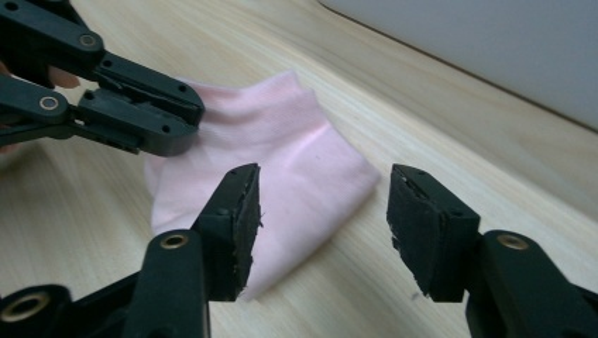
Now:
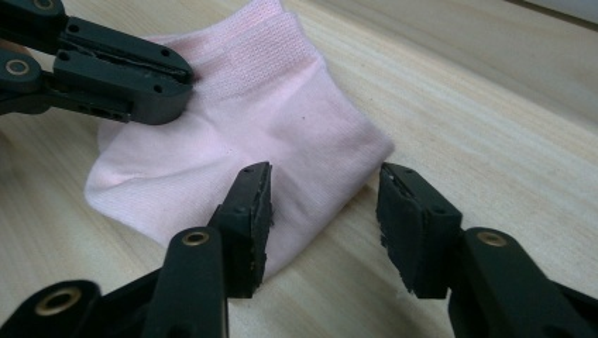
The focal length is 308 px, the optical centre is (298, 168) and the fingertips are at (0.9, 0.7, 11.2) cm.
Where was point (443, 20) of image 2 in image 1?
[422, 87]
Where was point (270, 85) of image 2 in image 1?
[292, 137]
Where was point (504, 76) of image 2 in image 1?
[463, 136]
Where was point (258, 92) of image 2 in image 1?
[283, 141]
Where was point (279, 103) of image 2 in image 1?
[297, 150]
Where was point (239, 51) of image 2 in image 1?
[272, 110]
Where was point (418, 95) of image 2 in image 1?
[395, 144]
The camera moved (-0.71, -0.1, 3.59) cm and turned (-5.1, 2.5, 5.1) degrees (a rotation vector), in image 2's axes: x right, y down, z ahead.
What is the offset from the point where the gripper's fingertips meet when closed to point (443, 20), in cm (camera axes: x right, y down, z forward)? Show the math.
Same point in image 1: (422, 87)
Lens distortion: small
With the camera's turn undone = (422, 87) rotated by (5.1, -2.5, -5.1) degrees = (401, 48)
Shift in x = 401 − 443 = -42 px
Pixels from centre = 401 − 298 = 103 px
Depth = (focal length × move right − pixels from centre × move ahead) ÷ shift = (308 × (-0.71) − 103 × 3.59) ÷ (-42) = (-218.68 − 369.77) ÷ (-42) = -588.45 ÷ (-42) = 14.0 cm
Right of the camera = (x − centre x) × depth ÷ focal length = (443 − 298) × 14.0 ÷ 308 = 6.6 cm
Down from the camera = (y − centre y) × depth ÷ focal length = (20 − 168) × 14.0 ÷ 308 = -6.7 cm
Offset = (right, down, depth) − fingertips = (6.6, -6.7, 14.0) − (0.9, 0.7, 11.2) = (5.7, -7.4, 2.8) cm
If I closed now, would that point be between the fingertips? no
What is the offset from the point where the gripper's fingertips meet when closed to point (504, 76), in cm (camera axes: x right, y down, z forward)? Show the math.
Same point in image 1: (463, 136)
Lens distortion: small
With the camera's turn undone = (463, 136) rotated by (5.1, -2.5, -5.1) degrees = (444, 95)
Shift in x = 444 − 504 = -60 px
Pixels from centre = 444 − 298 = 146 px
Depth = (focal length × move right − pixels from centre × move ahead) ÷ shift = (308 × (-0.71) − 146 × 3.59) ÷ (-60) = (-218.68 − 524.14) ÷ (-60) = -742.82 ÷ (-60) = 12.4 cm
Right of the camera = (x − centre x) × depth ÷ focal length = (504 − 298) × 12.4 ÷ 308 = 8.3 cm
Down from the camera = (y − centre y) × depth ÷ focal length = (76 − 168) × 12.4 ÷ 308 = -3.7 cm
Offset = (right, down, depth) − fingertips = (8.3, -3.7, 12.4) − (0.9, 0.7, 11.2) = (7.4, -4.4, 1.2) cm
If I closed now, would that point be between the fingertips? no
